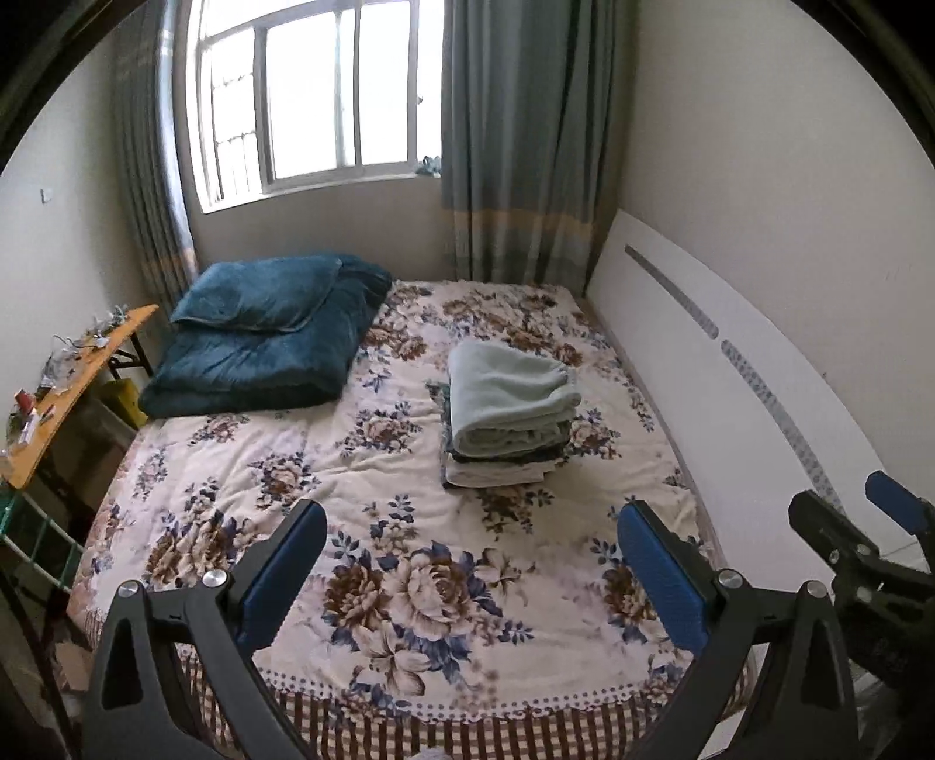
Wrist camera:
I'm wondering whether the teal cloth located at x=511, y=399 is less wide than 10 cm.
no
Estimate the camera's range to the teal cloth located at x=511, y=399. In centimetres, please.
approximately 70.8 cm
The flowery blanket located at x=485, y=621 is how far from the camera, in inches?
approximately 22.9 in
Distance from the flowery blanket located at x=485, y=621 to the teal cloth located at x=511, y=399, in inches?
approximately 17.4 in
